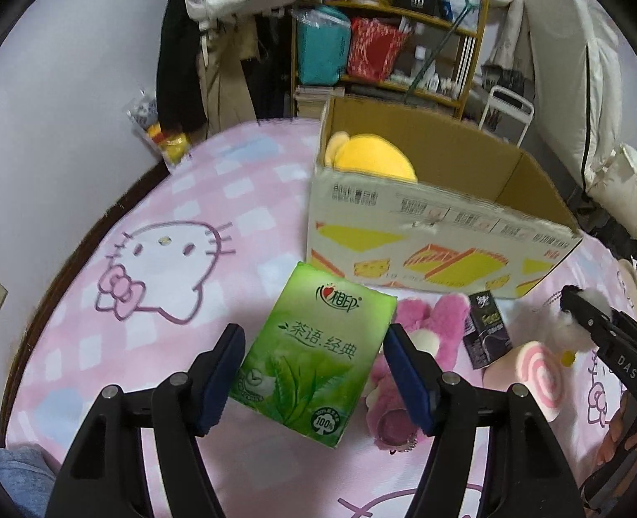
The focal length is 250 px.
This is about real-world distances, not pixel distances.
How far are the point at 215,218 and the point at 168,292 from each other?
0.324ft

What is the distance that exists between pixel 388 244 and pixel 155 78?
3.811 ft

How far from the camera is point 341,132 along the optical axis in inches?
9.45

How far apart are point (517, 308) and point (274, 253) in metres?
0.267

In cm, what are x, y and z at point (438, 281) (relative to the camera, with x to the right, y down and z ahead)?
(10.2, 1.9, 20.0)

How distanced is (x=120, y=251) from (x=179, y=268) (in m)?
0.104

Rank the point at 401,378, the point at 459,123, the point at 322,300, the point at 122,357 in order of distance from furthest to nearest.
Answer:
the point at 459,123 → the point at 122,357 → the point at 322,300 → the point at 401,378

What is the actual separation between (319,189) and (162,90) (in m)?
0.941

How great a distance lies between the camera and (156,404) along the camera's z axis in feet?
0.175

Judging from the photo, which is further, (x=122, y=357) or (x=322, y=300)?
(x=122, y=357)

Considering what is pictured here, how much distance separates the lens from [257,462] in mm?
127

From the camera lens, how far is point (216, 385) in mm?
71

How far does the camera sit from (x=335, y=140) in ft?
0.761

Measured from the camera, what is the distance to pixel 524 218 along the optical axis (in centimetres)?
12.8

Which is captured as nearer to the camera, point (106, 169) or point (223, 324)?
point (223, 324)

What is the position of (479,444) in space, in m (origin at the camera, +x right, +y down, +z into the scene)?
(0.133, 0.151, 0.135)

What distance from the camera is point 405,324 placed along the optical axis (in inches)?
7.06

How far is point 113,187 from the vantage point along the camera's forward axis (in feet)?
2.563

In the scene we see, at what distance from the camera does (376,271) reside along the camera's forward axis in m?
0.196

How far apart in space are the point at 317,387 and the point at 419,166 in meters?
0.260

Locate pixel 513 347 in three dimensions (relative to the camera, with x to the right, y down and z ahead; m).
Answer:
(0.194, 0.086, 0.186)

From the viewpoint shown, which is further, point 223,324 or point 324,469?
point 223,324

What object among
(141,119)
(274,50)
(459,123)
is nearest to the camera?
(459,123)
